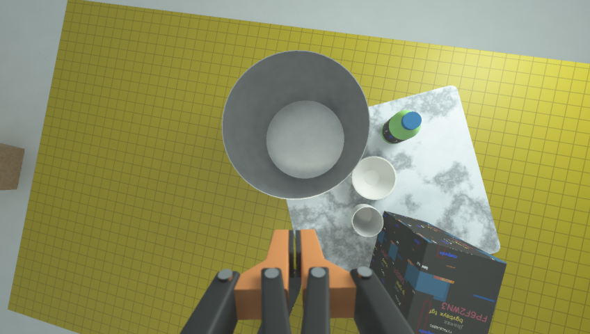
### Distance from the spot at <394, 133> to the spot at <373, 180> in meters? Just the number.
0.128

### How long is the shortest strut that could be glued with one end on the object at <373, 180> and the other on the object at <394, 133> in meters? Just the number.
0.039

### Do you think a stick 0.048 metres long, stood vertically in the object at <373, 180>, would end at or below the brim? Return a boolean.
false

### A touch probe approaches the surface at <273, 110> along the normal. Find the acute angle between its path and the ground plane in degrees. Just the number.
15

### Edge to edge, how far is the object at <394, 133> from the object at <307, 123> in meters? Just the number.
0.060

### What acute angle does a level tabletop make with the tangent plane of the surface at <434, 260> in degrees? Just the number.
0

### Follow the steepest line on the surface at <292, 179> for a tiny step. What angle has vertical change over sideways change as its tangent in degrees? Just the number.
75

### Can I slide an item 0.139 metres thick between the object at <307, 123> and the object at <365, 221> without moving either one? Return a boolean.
false

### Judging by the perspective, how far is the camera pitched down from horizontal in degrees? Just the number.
82

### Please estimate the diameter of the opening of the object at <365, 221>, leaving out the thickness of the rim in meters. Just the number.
0.055

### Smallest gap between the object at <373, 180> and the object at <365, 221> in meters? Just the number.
0.012

